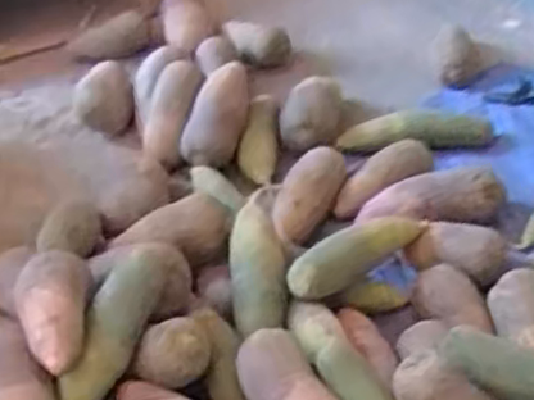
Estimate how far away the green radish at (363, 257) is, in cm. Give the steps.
Edges: (293, 297), (405, 216)
Physical span ≈ 15.5 cm
Span in pixels = √((405 - 293)² + (297 - 216)²) = 138 px
Focal length ≈ 880 px
Depth = focal length × physical span / span in pixels = 880 × 15.5 / 138 = 98.8 cm
